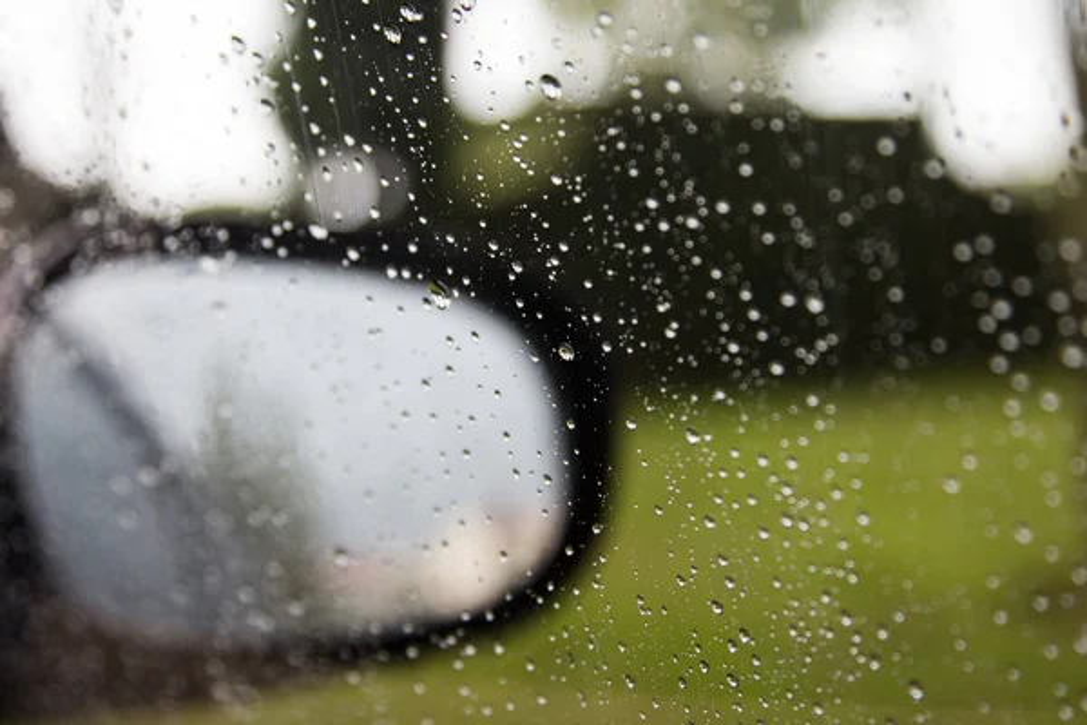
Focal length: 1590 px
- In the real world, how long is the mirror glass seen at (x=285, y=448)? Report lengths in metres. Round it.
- 0.16 metres
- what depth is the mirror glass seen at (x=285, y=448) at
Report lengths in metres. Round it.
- 0.47 metres
